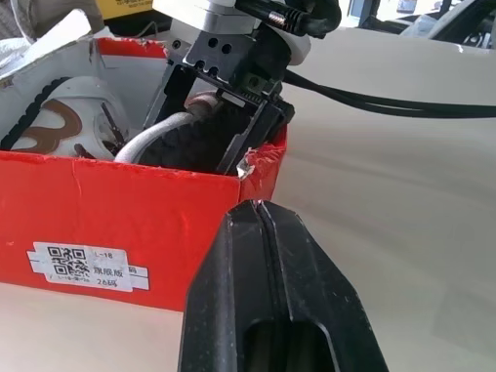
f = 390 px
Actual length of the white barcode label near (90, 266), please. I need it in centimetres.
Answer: 5.8 cm
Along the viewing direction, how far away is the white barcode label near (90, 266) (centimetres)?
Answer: 17.8 cm
